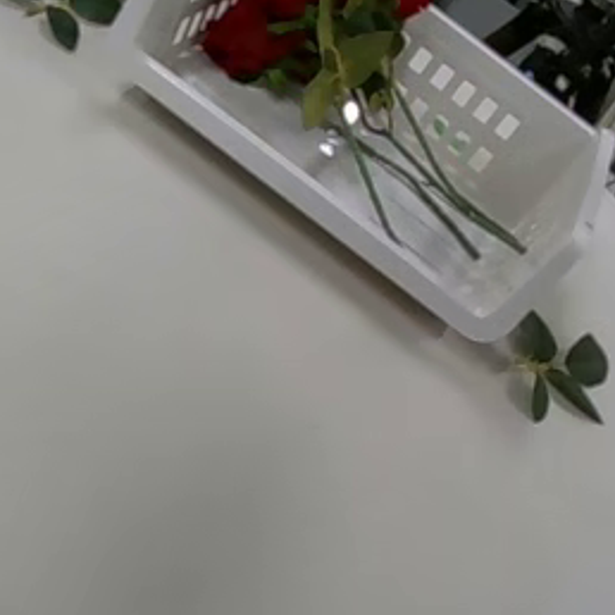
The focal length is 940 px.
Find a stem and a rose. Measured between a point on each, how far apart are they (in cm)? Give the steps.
Stem: pixel (446, 187), depth ≈ 80.7 cm
Rose: pixel (244, 44), depth ≈ 76.3 cm
Gap in the image plane ≈ 20.6 cm
Depth gap = 80.7 − 76.3 = 4.4 cm
Total distance = √(gap in the image plane² + depth gap²) = √(20.6² + 4.4²) = 21.1 cm
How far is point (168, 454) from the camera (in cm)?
50.1
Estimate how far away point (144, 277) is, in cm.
58.4
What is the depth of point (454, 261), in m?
0.77
